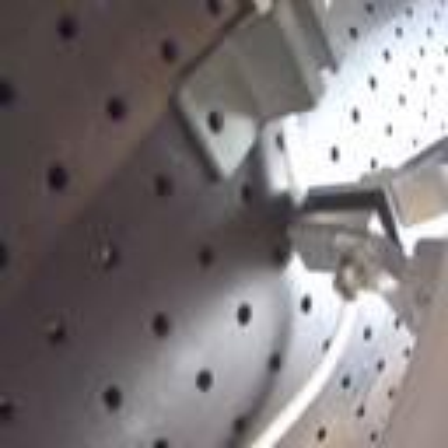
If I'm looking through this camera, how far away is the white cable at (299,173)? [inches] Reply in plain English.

About 5.7 inches.

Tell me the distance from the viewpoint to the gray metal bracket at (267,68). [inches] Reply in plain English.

The gray metal bracket at (267,68) sits about 4.8 inches away.

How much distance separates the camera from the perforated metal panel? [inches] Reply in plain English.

Depth: 4.6 inches.

